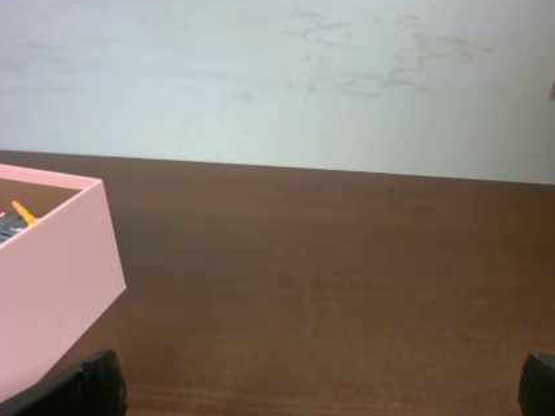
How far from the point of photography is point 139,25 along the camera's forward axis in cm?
55.6

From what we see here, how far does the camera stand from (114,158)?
64.6 cm

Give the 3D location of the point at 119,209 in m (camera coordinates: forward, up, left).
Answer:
(0.512, -0.003, 0.179)

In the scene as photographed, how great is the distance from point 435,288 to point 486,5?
0.358 meters

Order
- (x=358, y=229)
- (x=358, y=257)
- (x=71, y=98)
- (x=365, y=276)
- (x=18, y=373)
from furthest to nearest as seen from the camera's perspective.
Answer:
(x=71, y=98) > (x=358, y=229) > (x=358, y=257) > (x=365, y=276) > (x=18, y=373)

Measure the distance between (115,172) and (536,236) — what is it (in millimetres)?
548

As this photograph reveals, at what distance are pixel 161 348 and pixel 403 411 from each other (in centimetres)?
18.0

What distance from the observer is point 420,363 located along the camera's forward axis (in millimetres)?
309

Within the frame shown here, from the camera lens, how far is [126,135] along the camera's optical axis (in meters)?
0.631

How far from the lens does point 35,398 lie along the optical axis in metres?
0.072

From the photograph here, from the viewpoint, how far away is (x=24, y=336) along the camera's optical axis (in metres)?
0.280

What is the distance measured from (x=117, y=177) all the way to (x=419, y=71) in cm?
42.3

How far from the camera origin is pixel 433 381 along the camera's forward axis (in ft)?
0.965

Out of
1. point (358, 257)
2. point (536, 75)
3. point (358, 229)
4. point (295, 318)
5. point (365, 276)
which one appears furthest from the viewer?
point (536, 75)

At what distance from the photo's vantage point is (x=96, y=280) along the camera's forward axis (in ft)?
1.141

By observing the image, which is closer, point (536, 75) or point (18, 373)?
point (18, 373)

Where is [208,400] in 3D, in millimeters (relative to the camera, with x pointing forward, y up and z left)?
(285, -128, 45)

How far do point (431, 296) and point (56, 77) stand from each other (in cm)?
54.6

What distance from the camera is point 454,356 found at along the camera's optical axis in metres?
0.314

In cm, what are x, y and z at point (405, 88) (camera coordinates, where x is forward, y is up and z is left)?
(55.5, 16.0, -17.2)

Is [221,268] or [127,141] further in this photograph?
[127,141]

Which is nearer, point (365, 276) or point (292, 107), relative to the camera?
point (365, 276)

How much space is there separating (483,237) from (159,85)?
18.04 inches
